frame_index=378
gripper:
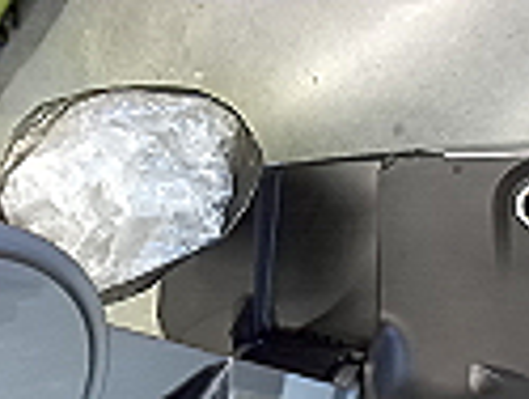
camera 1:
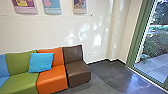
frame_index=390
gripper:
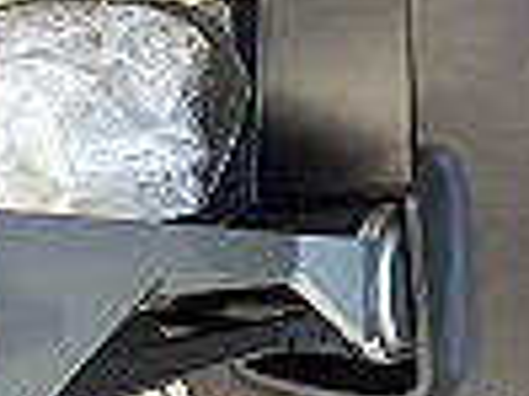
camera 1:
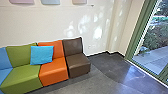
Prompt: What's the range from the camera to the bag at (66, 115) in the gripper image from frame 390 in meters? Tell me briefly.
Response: Looks like 0.284m.

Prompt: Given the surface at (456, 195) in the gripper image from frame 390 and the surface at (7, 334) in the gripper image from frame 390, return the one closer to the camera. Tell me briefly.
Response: The surface at (7, 334) in the gripper image from frame 390.

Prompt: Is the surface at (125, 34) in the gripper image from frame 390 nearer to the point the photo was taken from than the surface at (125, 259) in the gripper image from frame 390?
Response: No

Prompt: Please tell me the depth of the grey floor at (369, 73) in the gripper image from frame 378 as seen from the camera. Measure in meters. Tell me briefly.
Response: Estimated at 0.734m.

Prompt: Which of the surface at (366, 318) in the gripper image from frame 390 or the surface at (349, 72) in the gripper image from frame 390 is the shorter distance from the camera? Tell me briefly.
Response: Looks like the surface at (366, 318) in the gripper image from frame 390.

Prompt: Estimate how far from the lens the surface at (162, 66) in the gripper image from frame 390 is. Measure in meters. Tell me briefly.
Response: Roughly 0.316m from the viewpoint.

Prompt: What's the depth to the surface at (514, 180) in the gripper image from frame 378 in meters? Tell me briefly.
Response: Looks like 0.358m.

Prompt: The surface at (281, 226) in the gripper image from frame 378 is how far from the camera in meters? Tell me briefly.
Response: 0.591m or so.

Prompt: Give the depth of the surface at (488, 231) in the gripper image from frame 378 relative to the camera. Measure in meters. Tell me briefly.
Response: 0.372m.

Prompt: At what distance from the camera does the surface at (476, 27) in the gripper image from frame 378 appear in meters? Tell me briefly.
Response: The depth is 0.618m.

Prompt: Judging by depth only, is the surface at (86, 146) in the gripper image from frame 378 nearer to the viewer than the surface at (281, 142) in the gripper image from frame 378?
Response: Yes

